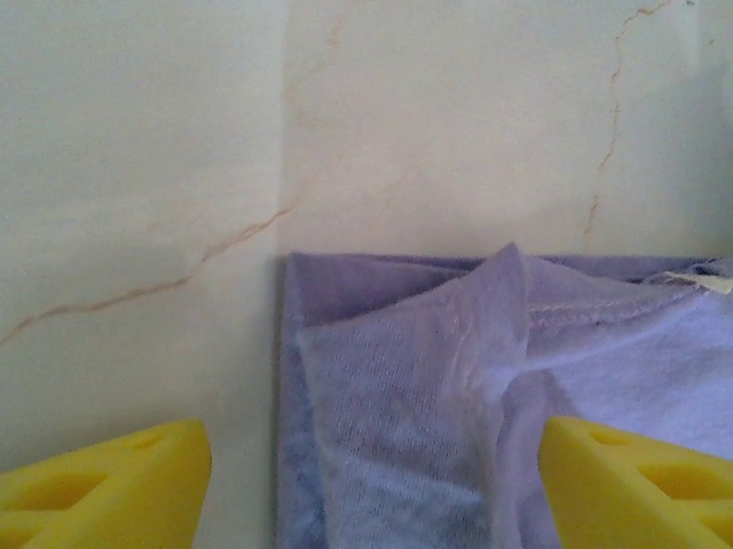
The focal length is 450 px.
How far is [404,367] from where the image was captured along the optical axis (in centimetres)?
9.6

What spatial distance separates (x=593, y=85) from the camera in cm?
17.5

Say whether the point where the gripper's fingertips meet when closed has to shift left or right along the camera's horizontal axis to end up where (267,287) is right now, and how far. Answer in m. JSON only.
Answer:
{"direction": "left", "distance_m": 0.026}

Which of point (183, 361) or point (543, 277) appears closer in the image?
point (183, 361)

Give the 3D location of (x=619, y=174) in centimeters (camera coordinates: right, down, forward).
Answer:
(10.2, -4.0, 18.1)

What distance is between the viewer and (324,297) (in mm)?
110

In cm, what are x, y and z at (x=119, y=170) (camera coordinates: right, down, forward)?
(-5.2, -2.2, 9.4)

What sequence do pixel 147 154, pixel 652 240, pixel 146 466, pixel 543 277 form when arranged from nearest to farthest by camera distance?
pixel 146 466
pixel 147 154
pixel 543 277
pixel 652 240

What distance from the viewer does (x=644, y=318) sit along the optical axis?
5.56 inches

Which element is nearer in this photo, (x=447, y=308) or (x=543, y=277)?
(x=447, y=308)

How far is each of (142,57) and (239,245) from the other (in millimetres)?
46

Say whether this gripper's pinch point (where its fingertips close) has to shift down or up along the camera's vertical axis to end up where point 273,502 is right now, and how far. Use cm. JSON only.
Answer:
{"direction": "down", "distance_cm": 2.1}

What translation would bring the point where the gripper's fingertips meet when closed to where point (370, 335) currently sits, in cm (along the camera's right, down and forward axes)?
(-0.1, -2.2, 0.2)

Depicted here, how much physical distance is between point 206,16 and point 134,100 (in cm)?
2.7

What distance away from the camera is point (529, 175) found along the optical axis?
0.155 meters

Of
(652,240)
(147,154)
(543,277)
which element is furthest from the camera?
(652,240)

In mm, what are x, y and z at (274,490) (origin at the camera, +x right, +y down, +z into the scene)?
(-23, 52, 109)

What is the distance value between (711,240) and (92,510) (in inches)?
10.26

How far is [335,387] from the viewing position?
9.5 centimetres

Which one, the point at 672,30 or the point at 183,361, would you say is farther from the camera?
the point at 672,30

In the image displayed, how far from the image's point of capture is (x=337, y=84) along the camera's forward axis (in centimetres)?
12.0

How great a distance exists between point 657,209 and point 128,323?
20.6cm

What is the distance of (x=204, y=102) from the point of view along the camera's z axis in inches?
4.07

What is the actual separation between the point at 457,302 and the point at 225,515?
0.238 feet

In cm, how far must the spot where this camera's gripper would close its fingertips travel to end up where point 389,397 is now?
1.0

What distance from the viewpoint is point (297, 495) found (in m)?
0.105
